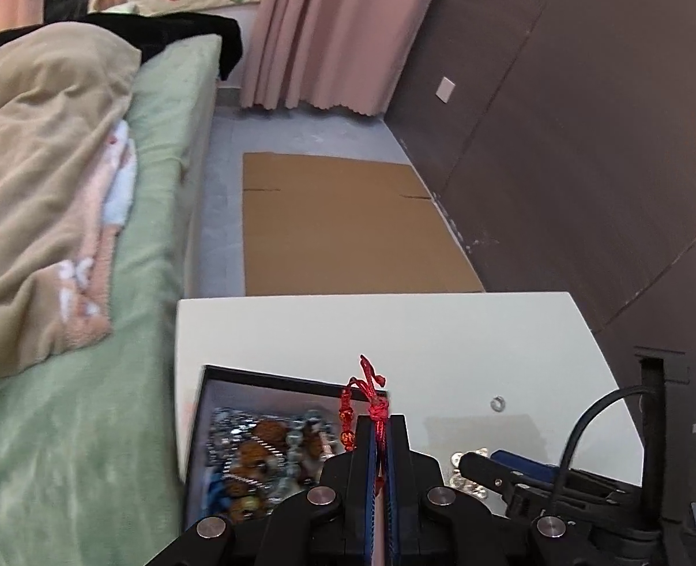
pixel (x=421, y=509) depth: 7.0 cm
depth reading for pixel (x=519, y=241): 90.4 cm
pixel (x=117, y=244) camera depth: 29.0 cm
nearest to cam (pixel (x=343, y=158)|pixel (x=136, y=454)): Pixel (x=136, y=454)
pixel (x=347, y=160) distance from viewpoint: 134.7 cm
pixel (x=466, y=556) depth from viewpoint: 5.0 cm
